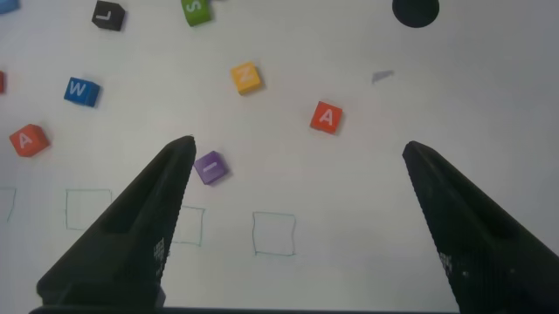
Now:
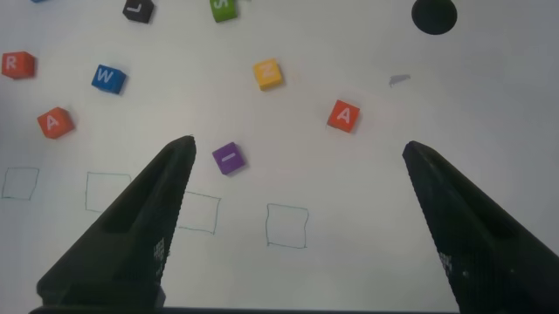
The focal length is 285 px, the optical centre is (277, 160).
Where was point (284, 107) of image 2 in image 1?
[265, 111]
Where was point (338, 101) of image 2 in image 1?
[320, 103]
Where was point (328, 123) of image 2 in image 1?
[311, 125]
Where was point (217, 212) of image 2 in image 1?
[202, 223]
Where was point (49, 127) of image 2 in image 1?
[22, 146]
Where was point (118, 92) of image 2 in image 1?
[92, 104]
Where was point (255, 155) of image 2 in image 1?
[238, 163]
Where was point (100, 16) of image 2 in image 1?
[69, 25]
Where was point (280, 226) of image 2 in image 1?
[267, 234]
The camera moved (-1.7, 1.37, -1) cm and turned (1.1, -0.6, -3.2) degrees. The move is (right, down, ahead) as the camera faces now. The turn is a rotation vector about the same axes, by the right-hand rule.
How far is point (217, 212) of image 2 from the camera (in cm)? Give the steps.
Match in image 1: (202, 223)
Lens distortion: small
With the camera's turn undone = (202, 223) rotated by (-1.1, 0.6, 3.2) degrees = (201, 224)
Disparity in x = 201 − 217 = -16 px
Pixels from centre = 201 − 277 = -76 px
Depth = (focal length × move right − pixels from centre × move ahead) ÷ disparity = (285 × (-1.7) − (-76) × (-1)) ÷ (-16) = (-484.5 − 76) ÷ (-16) = -560.5 ÷ (-16) = 35.0 cm
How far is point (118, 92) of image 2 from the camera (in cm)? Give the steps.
Match in image 1: (92, 104)
Lens distortion: small
With the camera's turn undone = (92, 104) rotated by (-1.1, 0.6, 3.2) degrees = (100, 100)
Disparity in x = 100 − 118 = -18 px
Pixels from centre = 100 − 277 = -177 px
Depth = (focal length × move right − pixels from centre × move ahead) ÷ disparity = (285 × (-1.7) − (-177) × (-1)) ÷ (-18) = (-484.5 − 177) ÷ (-18) = -661.5 ÷ (-18) = 36.8 cm
